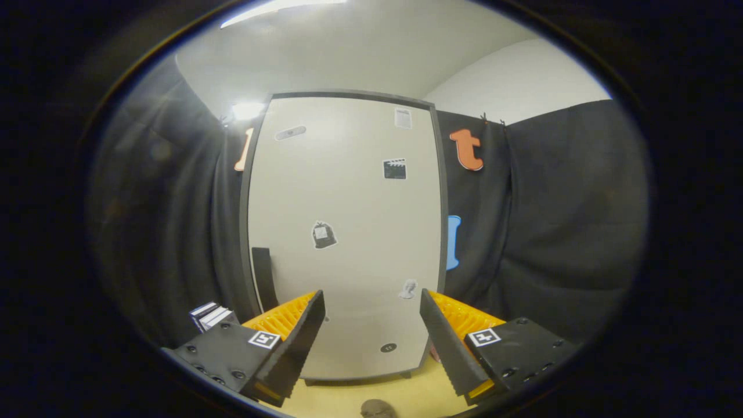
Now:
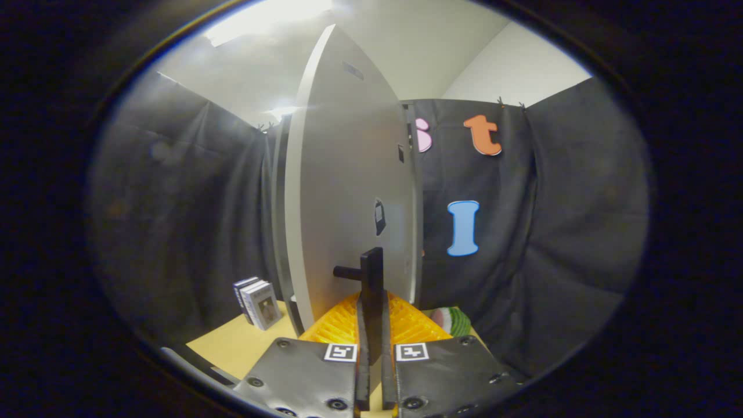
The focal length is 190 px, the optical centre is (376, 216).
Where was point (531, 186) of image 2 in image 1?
[508, 201]
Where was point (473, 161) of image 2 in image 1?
[457, 175]
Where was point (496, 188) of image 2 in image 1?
[476, 203]
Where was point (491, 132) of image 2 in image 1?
[474, 147]
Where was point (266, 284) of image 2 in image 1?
[227, 313]
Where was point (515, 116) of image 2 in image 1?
[496, 134]
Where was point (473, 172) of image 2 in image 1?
[456, 186]
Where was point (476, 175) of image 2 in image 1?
[458, 189]
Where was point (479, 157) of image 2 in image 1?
[462, 171]
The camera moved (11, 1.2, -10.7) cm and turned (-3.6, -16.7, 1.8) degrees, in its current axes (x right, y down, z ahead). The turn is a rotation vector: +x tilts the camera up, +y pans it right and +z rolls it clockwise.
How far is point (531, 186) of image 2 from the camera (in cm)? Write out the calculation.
Same point in image 1: (508, 201)
Lens distortion: too large to triangulate
Estimated depth ≈ 63.3 cm
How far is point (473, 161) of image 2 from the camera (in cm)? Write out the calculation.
Same point in image 1: (457, 175)
Lens distortion: too large to triangulate
Estimated depth ≈ 70.8 cm
